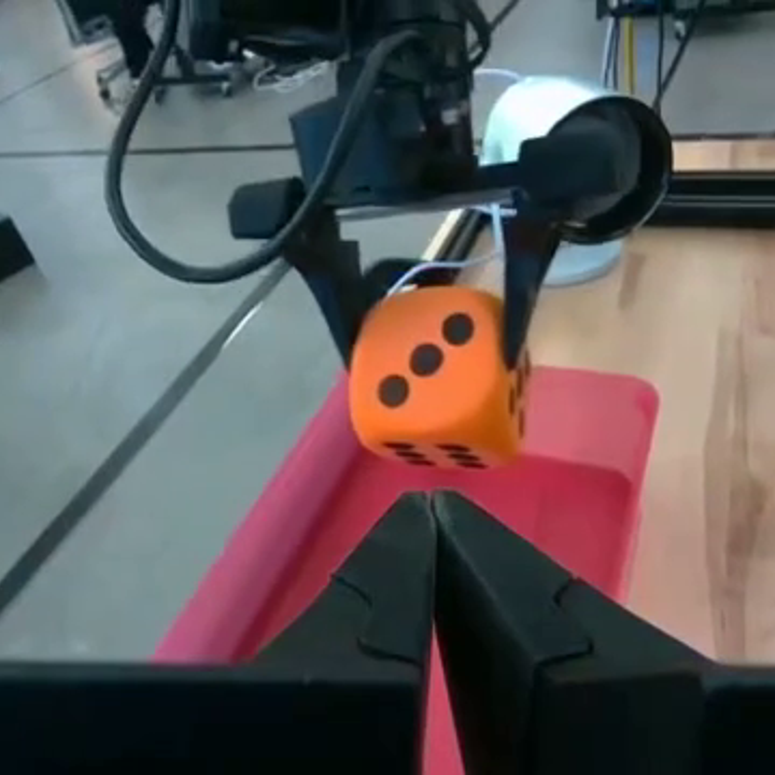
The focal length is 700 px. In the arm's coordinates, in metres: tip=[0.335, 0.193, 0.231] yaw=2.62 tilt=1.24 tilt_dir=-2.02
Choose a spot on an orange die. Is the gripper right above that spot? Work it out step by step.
Orange die: at (438, 384)
Where the gripper would land: below the picture
Offset right in the picture ~ -0.004 m
Offset up in the picture ~ 0.185 m
Picture right, in the arm's axes = (cos(yaw), sin(yaw)) = (cos(2.62), sin(2.62)) = (-0.867, 0.498)
Picture up, in the arm's axes = (-sin(yaw), cos(yaw)) = (-0.498, -0.867)
Move = offset right * picture right + offset up * picture up = -0.004 * (-0.867, 0.498) + 0.185 * (-0.498, -0.867) = (-0.089, -0.162) m
Goal = tip + move = (0.335, 0.193) + (-0.089, -0.162) = (0.246, 0.031) m
Distance to move = sqrt((-0.089)**2 + (-0.162)**2) = 0.185 m
Lined up (within 0.02 m)? 0.185 >= 0.02, so no
